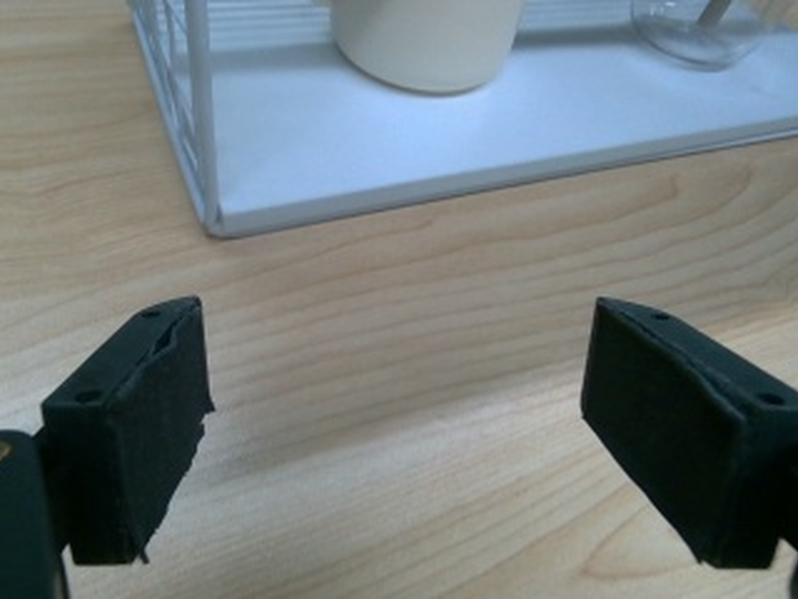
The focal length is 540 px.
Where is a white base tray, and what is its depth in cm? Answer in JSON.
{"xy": [337, 138], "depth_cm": 21.5}
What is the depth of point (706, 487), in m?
0.070
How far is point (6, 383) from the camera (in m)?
0.151
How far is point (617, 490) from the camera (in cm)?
15.9
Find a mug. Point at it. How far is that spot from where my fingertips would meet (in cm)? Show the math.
Where the fingertips would meet: pixel (388, 335), depth ≈ 11.4 cm
Mug: pixel (430, 41), depth ≈ 22.0 cm
Forward = object depth - fingertip depth = 22.0 - 11.4 = 10.6 cm
Right of the fingertips ≈ 2.6 cm
Down from the fingertips ≈ -11.3 cm
Straight-line distance = sqrt(forward^2 + right^2 + down^2) = sqrt(10.6^2 + 2.6^2 + (-11.3)^2) = 15.7 cm
